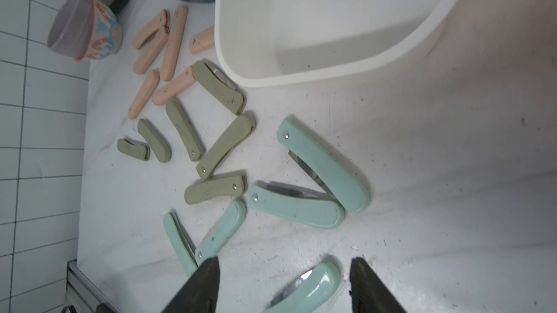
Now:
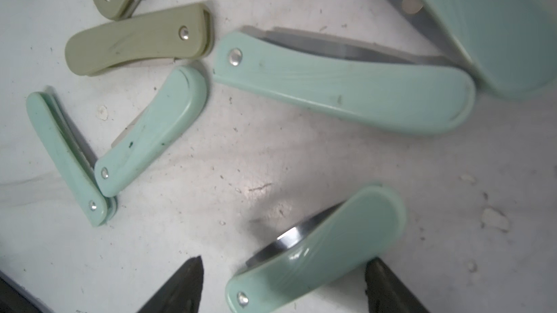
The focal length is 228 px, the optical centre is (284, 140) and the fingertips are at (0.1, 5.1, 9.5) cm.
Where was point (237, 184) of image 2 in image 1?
[262, 257]
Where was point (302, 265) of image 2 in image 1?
[297, 303]
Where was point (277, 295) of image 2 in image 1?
out of view
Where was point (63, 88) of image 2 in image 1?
[179, 209]
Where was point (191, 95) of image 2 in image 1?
[238, 212]
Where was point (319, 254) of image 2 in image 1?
[301, 294]
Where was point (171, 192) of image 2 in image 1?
[231, 264]
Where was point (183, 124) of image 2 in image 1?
[236, 227]
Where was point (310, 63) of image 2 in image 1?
[283, 199]
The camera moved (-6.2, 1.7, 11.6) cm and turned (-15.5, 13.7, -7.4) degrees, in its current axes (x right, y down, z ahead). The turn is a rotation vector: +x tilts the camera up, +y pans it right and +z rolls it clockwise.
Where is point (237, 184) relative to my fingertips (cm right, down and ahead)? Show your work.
Match in image 1: (262, 257)
Lens distortion: small
Corrected for the turn = (262, 257) rotated by (15.5, -13.7, 7.4) degrees = (198, 184)
Disparity in x = 198 - 237 = -39 px
Pixels from centre = 198 - 284 = -86 px
Depth = (focal length * move right - pixels from centre * move ahead) / disparity = (228 * (-6.2) - (-86) * 11.6) / (-39) = (-1413.6 - (-997.6)) / (-39) = -416 / (-39) = 10.7 cm
Right of the camera = (x - centre x) * depth / focal length = (237 - 284) * 10.7 / 228 = -2.2 cm
Down from the camera = (y - centre y) * depth / focal length = (184 - 140) * 10.7 / 228 = 2.1 cm
Offset = (right, down, depth) - fingertips = (-2.2, 2.1, 10.7) - (0.1, 5.1, 9.5) = (-2.3, -3.0, 1.2) cm
Would closing now pinch that exact spot? no
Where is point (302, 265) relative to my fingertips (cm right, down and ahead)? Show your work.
Match in image 1: (297, 303)
Lens distortion: small
Corrected for the turn = (297, 303) rotated by (15.5, -13.7, 7.4) degrees = (229, 223)
Disparity in x = 229 - 302 = -73 px
Pixels from centre = 229 - 284 = -55 px
Depth = (focal length * move right - pixels from centre * move ahead) / disparity = (228 * (-6.2) - (-55) * 11.6) / (-73) = (-1413.6 - (-638)) / (-73) = -775.6 / (-73) = 10.6 cm
Right of the camera ~ 0.8 cm
Down from the camera ~ 5.4 cm
Offset = (right, down, depth) - fingertips = (0.8, 5.4, 10.6) - (0.1, 5.1, 9.5) = (0.7, 0.3, 1.1) cm
Would closing now pinch that exact spot? maybe
